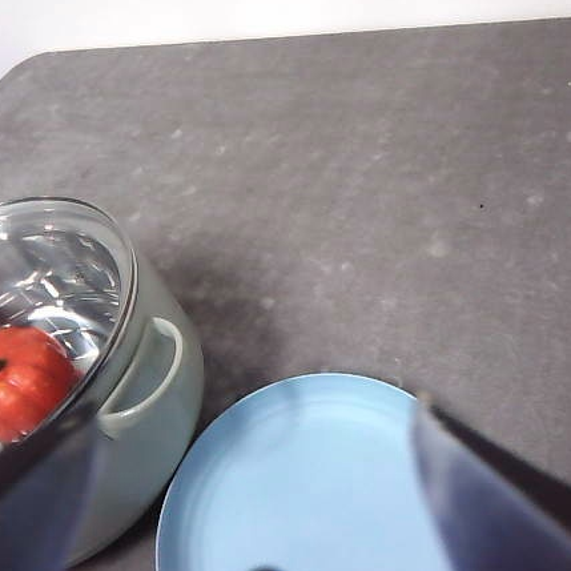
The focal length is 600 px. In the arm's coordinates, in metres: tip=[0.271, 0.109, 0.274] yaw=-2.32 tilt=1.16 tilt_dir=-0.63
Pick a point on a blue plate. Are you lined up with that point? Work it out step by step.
Blue plate: at (297, 487)
Going straight down, the gripper lands: below the picture
Error right in the picture ≈ -0.035 m
Error up in the picture ≈ 0.112 m
Picture right, in the arm's axes = (cos(yaw), sin(yaw)) = (cos(-2.32), sin(-2.32)) = (-0.681, -0.732)
Picture up, in the arm's axes = (-sin(yaw), cos(yaw)) = (0.732, -0.681)
Move = error right · picture right + error up · picture up = -0.035 · (-0.681, -0.732) + 0.112 · (0.732, -0.681) = (0.106, -0.051) m
Goal = tip + move = (0.271, 0.109) + (0.106, -0.051) = (0.377, 0.058) m
Length of the move = √(0.106² + (-0.051)²) = 0.118 m
Lined up (within 0.02 m)? 0.118 ≥ 0.02, so no
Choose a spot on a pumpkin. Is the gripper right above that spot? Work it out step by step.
Pumpkin: at (16, 374)
Going straight down, the gripper lands: below the picture
Error right in the picture ≈ -0.196 m
Error up in the picture ≈ 0.159 m
Picture right, in the arm's axes = (cos(yaw), sin(yaw)) = (cos(-2.32), sin(-2.32)) = (-0.681, -0.732)
Picture up, in the arm's axes = (-sin(yaw), cos(yaw)) = (0.732, -0.681)
Move = error right · picture right + error up · picture up = -0.196 · (-0.681, -0.732) + 0.159 · (0.732, -0.681) = (0.250, 0.035) m
Goal = tip + move = (0.271, 0.109) + (0.250, 0.035) = (0.521, 0.144) m
Length of the move = √(0.250² + 0.035²) = 0.252 m
Lined up (within 0.02 m)? 0.252 ≥ 0.02, so no
